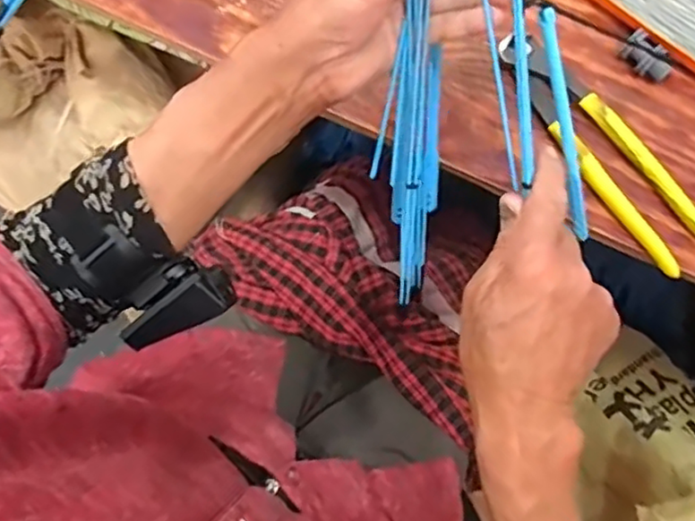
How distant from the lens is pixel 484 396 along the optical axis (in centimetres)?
33.5

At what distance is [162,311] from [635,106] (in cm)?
36.3

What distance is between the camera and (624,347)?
35.10 inches

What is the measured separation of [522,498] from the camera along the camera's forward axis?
0.326m

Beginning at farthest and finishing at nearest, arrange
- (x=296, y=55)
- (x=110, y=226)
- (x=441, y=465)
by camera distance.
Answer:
(x=441, y=465)
(x=110, y=226)
(x=296, y=55)

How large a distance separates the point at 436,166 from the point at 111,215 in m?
0.221

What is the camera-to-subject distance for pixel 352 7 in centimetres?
30.9

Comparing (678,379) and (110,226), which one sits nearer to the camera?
(110,226)

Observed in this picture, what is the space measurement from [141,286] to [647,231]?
0.335 m

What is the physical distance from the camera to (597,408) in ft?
2.434

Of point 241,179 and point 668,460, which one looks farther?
point 668,460

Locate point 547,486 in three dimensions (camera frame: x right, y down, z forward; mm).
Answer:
(103, 116, 325)

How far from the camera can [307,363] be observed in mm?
687

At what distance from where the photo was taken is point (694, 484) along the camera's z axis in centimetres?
58.5

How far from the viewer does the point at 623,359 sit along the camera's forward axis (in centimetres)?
88.2

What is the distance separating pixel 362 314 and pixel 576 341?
29.4cm

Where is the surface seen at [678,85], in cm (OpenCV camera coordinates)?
(25.1, -13.3, 46.0)

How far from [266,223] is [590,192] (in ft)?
1.183

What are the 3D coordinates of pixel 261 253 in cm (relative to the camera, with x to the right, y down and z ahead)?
(-8.6, -0.7, 63.3)

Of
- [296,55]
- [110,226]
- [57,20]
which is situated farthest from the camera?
[57,20]

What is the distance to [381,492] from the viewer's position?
0.572m

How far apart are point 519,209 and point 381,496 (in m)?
0.329

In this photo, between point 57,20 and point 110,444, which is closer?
point 110,444
